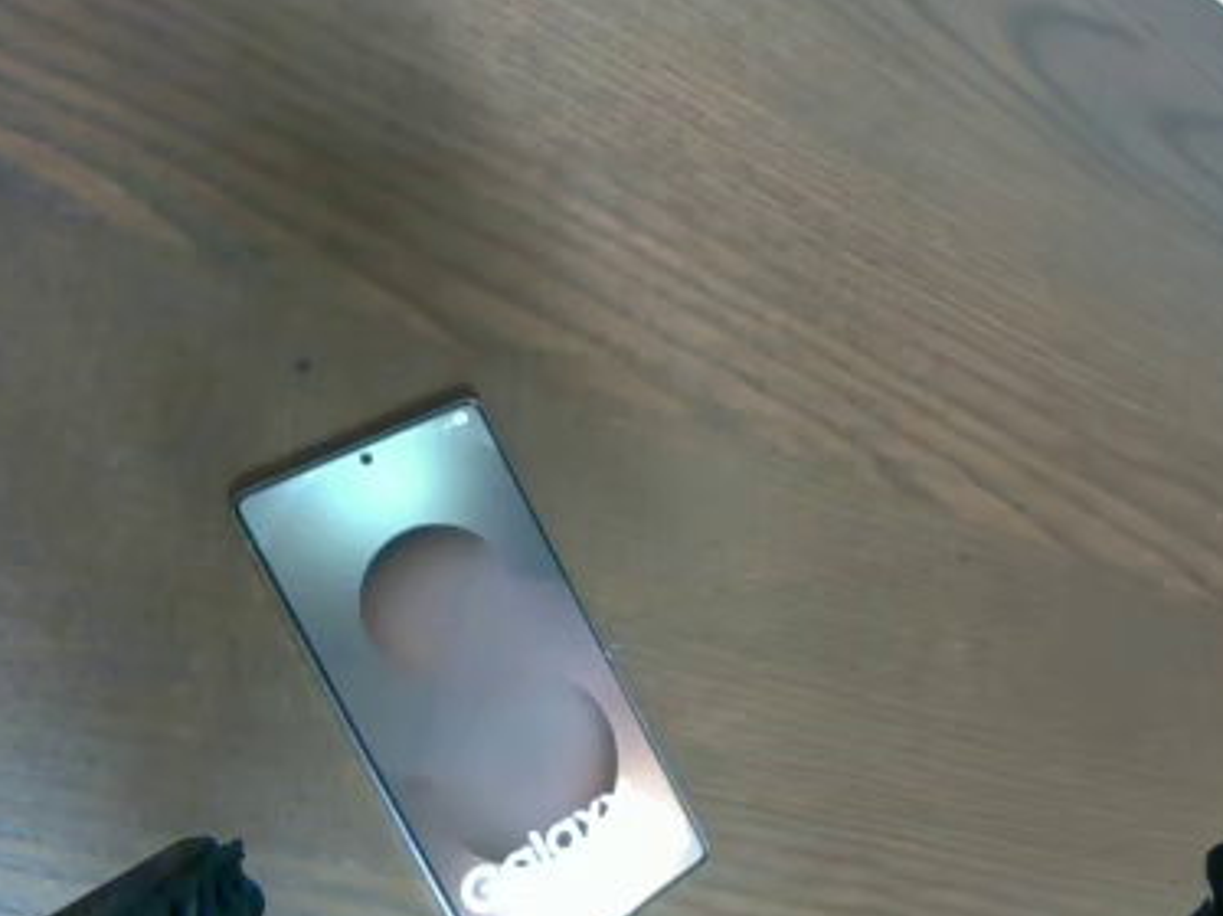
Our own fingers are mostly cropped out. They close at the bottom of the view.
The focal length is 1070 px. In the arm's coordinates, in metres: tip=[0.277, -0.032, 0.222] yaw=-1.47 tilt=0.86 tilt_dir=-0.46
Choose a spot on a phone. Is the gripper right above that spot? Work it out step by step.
Phone: pixel (394, 528)
Spot straight below the gripper: (303, 821)
Error right in the image ≈ 0.015 m
Error up in the image ≈ 0.081 m
Image right, in the arm's axes = (cos(yaw), sin(yaw)) = (cos(-1.47), sin(-1.47)) = (0.101, -0.995)
Image up, in the arm's axes = (-sin(yaw), cos(yaw)) = (0.995, 0.101)
Move = error right * image right + error up * image up = 0.015 * (0.101, -0.995) + 0.081 * (0.995, 0.101) = (0.082, -0.007) m
Goal = tip + move = (0.277, -0.032) + (0.082, -0.007) = (0.359, -0.039) m
Distance to move = sqrt(0.082^2 + (-0.007)^2) = 0.082 m
Lined up (within 0.02 m)? 0.082 >= 0.02, so no
